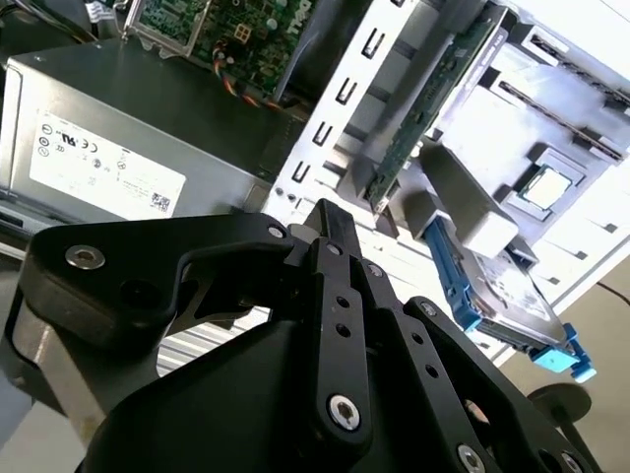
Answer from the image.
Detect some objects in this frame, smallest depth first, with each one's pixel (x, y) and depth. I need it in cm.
- silver power supply unit: [109, 130]; 20.1 cm
- green expansion card: [471, 52]; 25.2 cm
- hard drive: [496, 298]; 29.2 cm
- green expansion card: [261, 37]; 29.9 cm

